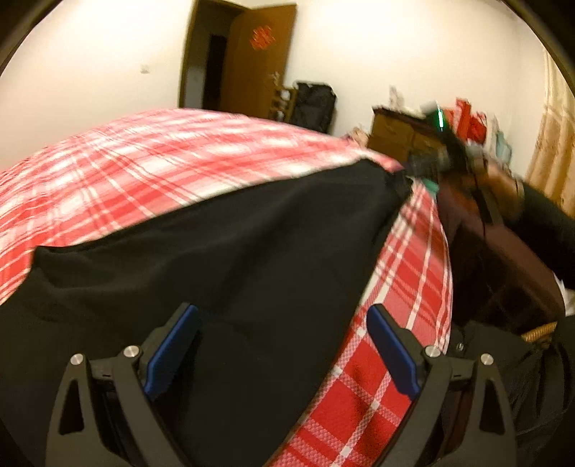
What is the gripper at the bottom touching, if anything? The gripper's left finger appears to be touching the black cloth.
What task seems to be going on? Spreading or folding black cloth
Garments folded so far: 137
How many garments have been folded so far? So far, 137 garments have been folded.
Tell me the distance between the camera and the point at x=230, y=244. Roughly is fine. around 0.19 m
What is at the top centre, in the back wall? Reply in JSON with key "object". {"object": "door"}
